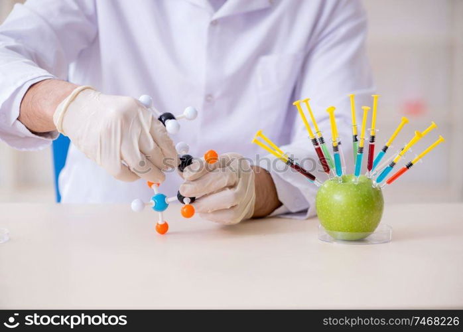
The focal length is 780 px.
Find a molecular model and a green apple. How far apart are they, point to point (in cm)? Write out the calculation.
Molecular model: at (184, 161), depth ~ 98.3 cm
Green apple: at (349, 207), depth ~ 92.8 cm
Offset across the image ~ 20.6 cm
Depth offset = 98.3 - 92.8 = 5.5 cm
Straight-line distance = sqrt(offset across the image**2 + depth offset**2) = sqrt(20.6**2 + 5.5**2) = 21.3 cm
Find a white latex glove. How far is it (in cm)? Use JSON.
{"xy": [117, 134], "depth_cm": 92.4}
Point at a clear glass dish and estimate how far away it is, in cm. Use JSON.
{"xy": [357, 237], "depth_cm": 94.5}
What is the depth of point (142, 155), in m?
0.948
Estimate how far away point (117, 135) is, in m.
0.925
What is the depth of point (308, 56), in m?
1.326
